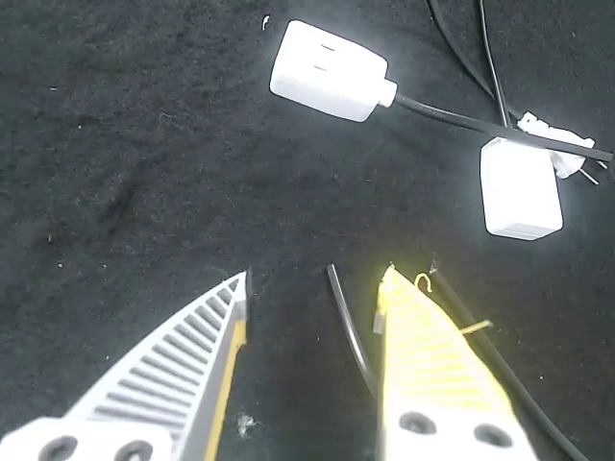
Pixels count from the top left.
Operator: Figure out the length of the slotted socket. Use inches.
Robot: approx. 2.2 inches
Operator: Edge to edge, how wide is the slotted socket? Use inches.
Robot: approx. 1.3 inches
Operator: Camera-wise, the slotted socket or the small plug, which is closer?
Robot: the slotted socket
